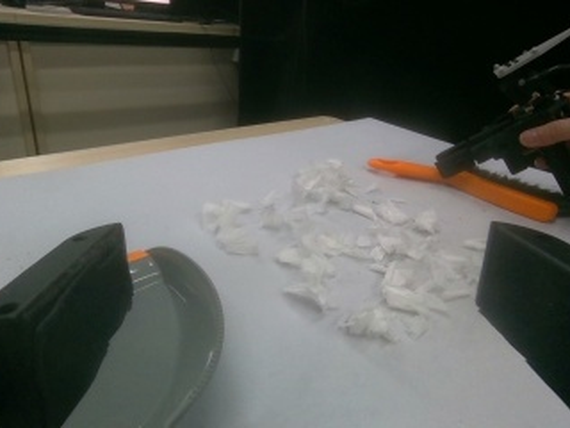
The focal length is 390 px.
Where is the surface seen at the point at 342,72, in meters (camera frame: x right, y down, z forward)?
(0.201, -0.497, 1.360)

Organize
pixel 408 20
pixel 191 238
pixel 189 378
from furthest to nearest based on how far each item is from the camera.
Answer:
pixel 408 20
pixel 191 238
pixel 189 378

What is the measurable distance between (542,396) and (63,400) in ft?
0.78

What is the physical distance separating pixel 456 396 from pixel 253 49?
59.75 inches

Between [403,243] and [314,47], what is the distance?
4.278 ft

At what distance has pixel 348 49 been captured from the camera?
132.4 cm

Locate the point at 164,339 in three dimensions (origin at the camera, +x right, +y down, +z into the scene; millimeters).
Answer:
(-65, 68, 204)

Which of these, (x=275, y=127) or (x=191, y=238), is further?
(x=275, y=127)

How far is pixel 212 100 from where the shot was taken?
1.82m

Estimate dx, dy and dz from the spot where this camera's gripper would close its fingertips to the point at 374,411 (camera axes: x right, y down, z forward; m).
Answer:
(0.039, 0.089, 0.075)

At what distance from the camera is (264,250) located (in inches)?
11.70

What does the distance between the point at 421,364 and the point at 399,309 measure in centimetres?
4.4

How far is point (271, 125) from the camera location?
0.70 m

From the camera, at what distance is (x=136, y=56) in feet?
4.81

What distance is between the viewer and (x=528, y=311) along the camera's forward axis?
8.2cm

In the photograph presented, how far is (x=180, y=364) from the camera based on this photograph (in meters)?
0.19

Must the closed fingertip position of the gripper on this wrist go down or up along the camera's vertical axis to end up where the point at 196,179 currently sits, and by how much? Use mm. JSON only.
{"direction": "up", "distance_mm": 42}

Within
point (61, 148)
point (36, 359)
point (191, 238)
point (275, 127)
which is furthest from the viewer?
point (61, 148)

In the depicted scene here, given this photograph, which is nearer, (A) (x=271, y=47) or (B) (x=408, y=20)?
(B) (x=408, y=20)

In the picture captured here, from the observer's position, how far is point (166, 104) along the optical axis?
5.405 feet

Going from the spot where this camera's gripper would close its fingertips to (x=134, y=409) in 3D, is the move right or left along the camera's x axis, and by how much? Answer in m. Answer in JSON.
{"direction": "left", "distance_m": 0.071}

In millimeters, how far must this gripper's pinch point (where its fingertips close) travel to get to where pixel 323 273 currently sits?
173

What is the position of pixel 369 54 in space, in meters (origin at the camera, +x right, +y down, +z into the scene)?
(0.271, -0.514, 1.253)

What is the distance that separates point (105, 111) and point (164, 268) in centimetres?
143.5

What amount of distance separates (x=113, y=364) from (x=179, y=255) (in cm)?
7.4

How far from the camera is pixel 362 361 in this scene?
214mm

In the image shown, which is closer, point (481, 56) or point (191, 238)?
point (191, 238)
